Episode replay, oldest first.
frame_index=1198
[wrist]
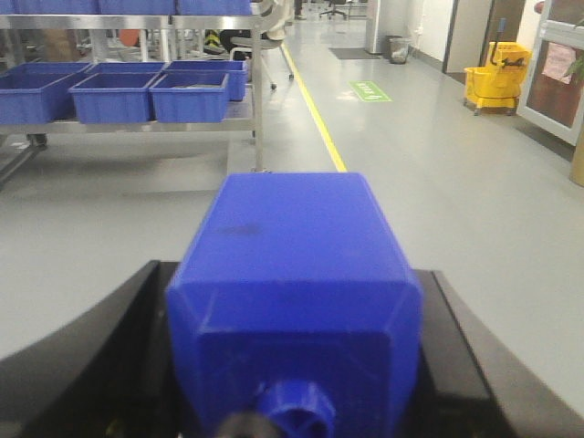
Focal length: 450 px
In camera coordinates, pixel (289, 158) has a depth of 2.85 m.
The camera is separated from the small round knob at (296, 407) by 0.07 m.
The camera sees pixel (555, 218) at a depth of 2.16 m.
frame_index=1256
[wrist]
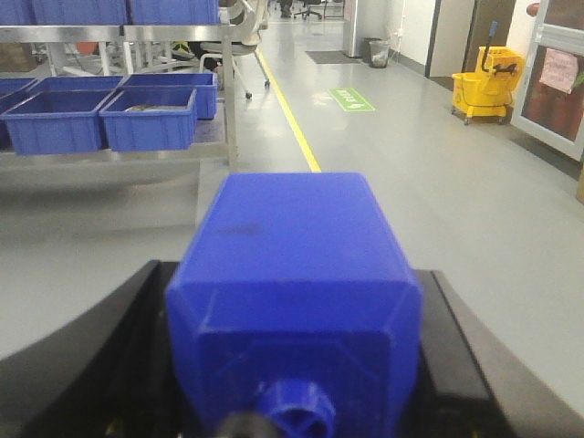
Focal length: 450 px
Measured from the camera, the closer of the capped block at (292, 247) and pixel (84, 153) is the capped block at (292, 247).
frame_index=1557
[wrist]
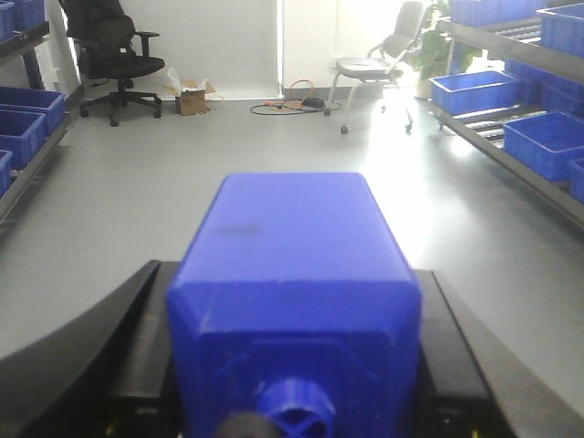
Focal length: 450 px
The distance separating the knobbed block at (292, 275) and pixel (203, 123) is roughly 3.30 m.
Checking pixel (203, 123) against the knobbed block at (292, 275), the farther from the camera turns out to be pixel (203, 123).
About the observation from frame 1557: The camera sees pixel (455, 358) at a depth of 0.08 m.
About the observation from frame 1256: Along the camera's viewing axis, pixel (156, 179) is 2.50 m out.
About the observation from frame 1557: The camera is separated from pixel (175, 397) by 0.08 m.
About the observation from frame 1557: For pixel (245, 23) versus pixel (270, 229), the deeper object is pixel (245, 23).
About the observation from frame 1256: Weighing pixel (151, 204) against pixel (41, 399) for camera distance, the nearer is pixel (41, 399).
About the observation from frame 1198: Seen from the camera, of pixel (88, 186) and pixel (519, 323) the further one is pixel (88, 186).
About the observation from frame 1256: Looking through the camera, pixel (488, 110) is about 3.28 m away.
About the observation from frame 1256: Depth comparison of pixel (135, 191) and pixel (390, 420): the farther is pixel (135, 191).
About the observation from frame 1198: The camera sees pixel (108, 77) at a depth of 2.36 m.
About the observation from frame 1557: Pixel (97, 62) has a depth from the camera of 3.18 m.
